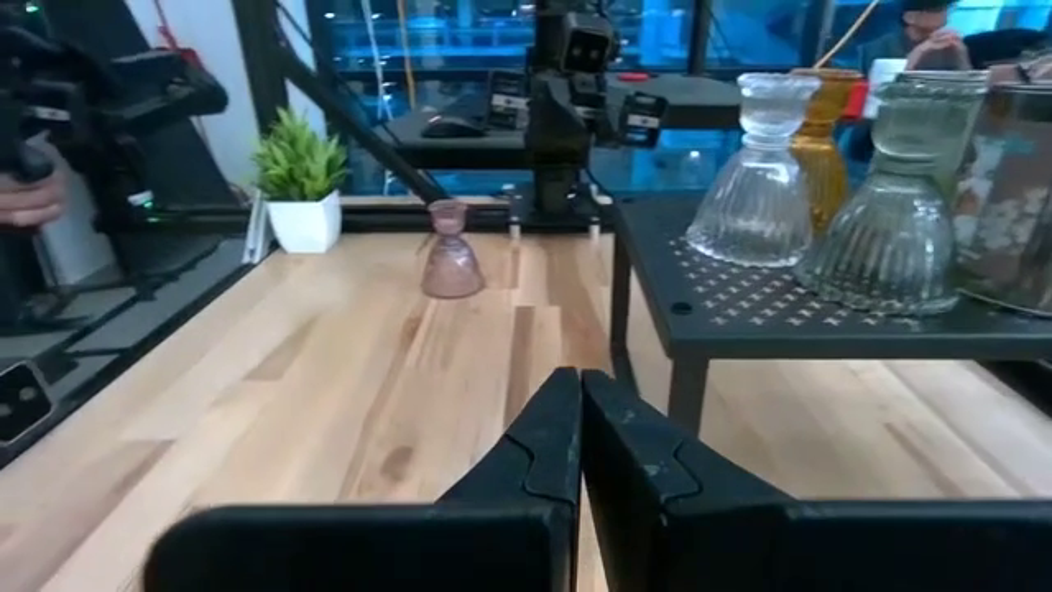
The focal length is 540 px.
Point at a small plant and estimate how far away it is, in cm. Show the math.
Location: (301, 158)
Edges: (277, 199), (318, 135)
Size in pixels = √((318 − 277)² + (199 − 135)²) = 76 px
Real size ≈ 9.1 cm
Depth = focal length × real size / size in pixels = 540 × 9.1 / 76 = 64.7 cm
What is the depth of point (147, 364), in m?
0.441
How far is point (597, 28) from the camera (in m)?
0.500
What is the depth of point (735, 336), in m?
0.215
